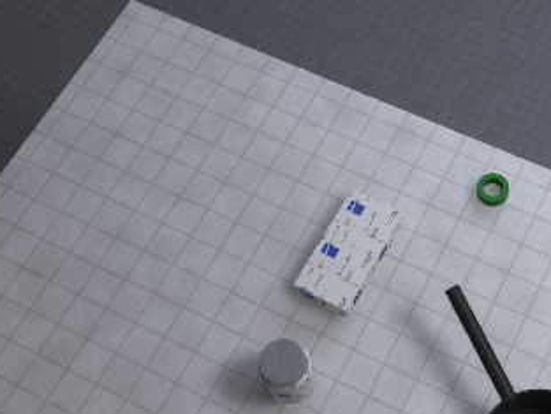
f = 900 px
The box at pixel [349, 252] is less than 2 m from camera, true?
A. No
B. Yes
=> B
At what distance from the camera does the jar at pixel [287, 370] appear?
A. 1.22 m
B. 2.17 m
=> A
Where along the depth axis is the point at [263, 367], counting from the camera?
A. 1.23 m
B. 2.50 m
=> A
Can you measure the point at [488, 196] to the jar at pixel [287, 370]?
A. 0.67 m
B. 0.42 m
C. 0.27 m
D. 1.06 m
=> B
